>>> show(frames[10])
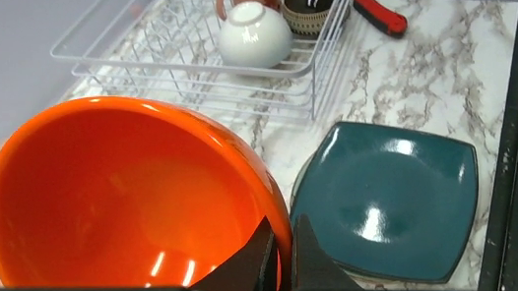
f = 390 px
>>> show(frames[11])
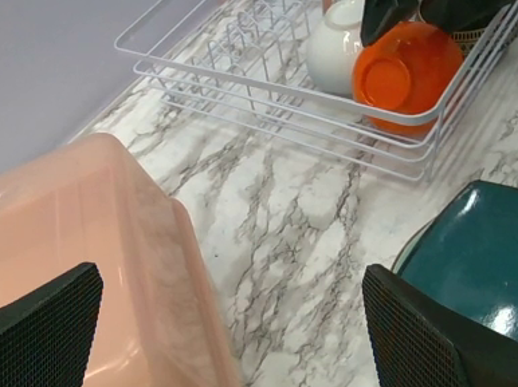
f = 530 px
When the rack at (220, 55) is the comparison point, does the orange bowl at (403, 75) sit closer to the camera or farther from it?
closer
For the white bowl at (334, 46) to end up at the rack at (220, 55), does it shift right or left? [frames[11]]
left
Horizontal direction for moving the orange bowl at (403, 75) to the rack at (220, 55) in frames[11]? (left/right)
left
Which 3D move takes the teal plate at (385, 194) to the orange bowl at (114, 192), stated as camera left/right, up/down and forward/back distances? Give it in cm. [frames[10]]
17.2 centimetres to the left, then 1.4 centimetres up, then 25.7 centimetres back
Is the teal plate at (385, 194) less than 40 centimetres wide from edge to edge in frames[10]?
yes
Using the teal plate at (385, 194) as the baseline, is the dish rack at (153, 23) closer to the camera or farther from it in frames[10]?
farther
